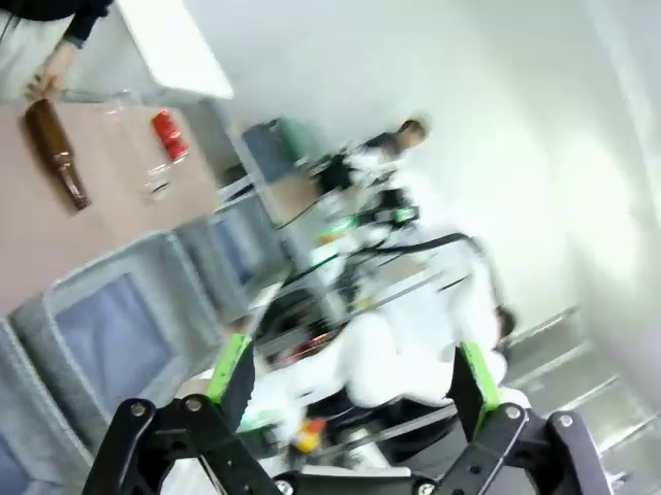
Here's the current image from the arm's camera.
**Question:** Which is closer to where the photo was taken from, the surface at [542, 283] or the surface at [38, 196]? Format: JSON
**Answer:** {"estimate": "surface at [38, 196]"}

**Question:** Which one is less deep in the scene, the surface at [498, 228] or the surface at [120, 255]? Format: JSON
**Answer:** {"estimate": "surface at [120, 255]"}

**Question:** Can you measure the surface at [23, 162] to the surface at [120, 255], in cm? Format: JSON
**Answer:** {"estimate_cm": 22.3}

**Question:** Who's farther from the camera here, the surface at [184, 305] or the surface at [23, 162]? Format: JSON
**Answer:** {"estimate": "surface at [184, 305]"}

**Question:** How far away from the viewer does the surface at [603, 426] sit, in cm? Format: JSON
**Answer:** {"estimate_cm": 230.1}

